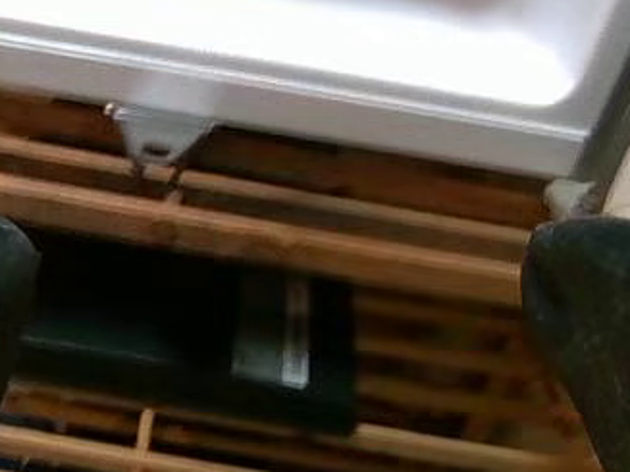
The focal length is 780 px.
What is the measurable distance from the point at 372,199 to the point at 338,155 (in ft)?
0.076

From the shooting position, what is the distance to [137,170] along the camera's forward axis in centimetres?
29.0

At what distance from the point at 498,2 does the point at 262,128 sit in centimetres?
14.6

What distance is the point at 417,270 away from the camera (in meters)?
0.281

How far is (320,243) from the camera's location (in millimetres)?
277

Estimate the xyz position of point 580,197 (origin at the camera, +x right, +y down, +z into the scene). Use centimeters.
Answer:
(10.0, -1.5, 30.8)

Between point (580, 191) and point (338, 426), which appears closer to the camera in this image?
point (580, 191)

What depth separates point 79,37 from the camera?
0.299 meters

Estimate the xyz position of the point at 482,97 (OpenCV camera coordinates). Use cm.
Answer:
(6.7, -5.6, 31.8)

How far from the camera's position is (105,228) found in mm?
273

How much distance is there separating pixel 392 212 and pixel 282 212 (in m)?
0.042

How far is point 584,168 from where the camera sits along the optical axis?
309 mm

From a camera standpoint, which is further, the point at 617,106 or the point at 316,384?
the point at 316,384

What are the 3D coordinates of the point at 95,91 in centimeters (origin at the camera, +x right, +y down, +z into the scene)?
(-8.9, -5.9, 30.6)

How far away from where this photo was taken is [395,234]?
0.289 m

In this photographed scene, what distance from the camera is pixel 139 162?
0.961ft

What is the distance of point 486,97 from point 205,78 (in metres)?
0.113

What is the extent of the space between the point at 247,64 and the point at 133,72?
46 millimetres

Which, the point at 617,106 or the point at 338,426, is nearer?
the point at 617,106

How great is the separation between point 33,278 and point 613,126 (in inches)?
9.72

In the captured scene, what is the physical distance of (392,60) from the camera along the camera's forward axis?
0.328m
